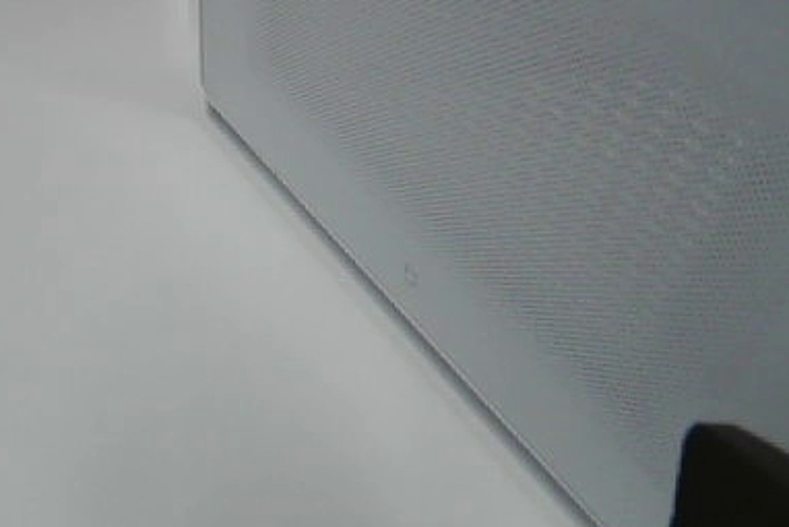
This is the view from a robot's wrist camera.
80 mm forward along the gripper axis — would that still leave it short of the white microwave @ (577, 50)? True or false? True
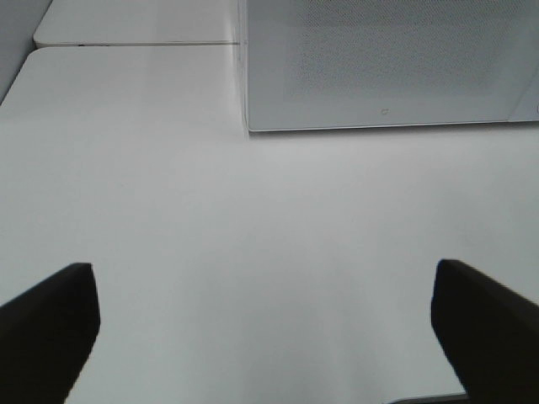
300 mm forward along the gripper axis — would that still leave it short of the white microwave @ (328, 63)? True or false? True
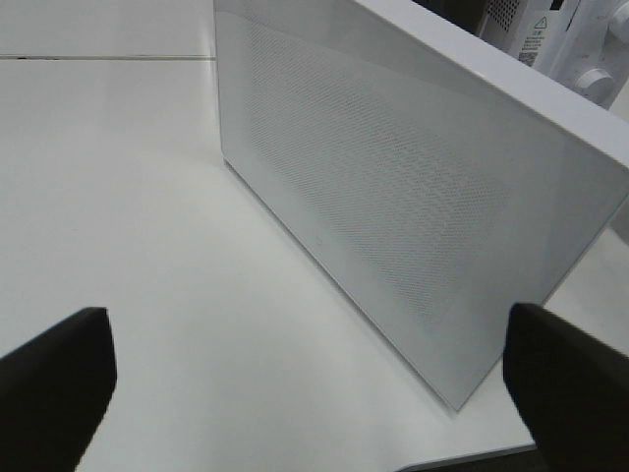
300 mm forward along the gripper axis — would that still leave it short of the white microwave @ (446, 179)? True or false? False
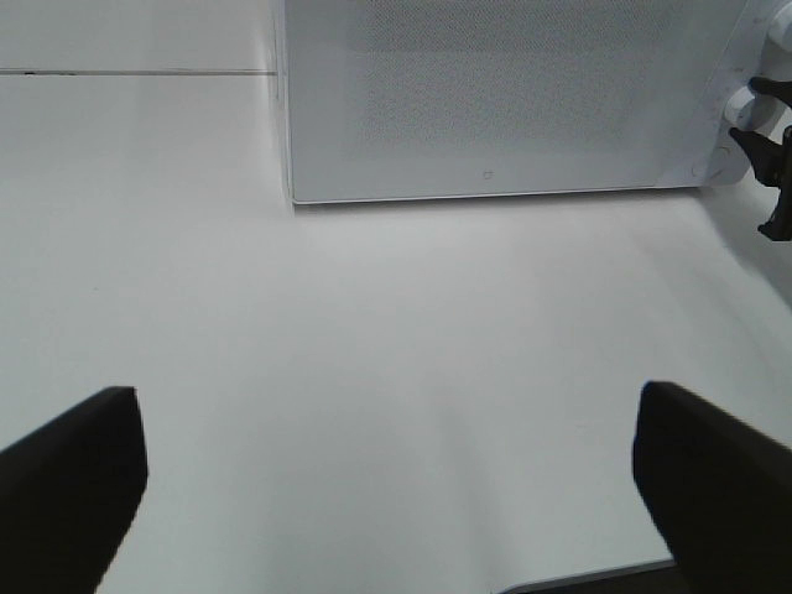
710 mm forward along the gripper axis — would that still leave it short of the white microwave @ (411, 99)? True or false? False
